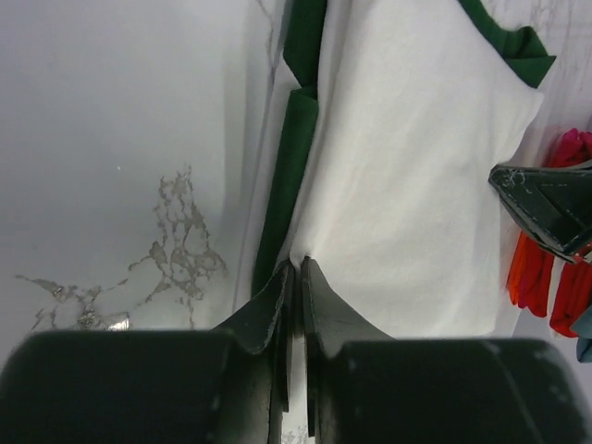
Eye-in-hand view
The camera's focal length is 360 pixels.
Which of the surface at (289, 111) and the surface at (463, 18) is the camera farther from?

the surface at (463, 18)

i need the depth for the surface at (361, 360)
[mm]

32 mm

Please report the distance between the lens and the surface at (38, 22). [mm]

84 mm

Taking 200 mm as the threshold, is the surface at (363, 99) beyond it from the camera? (yes/no)

no

how far away is the surface at (125, 138) from the camera in this shot
[mm]

105 mm

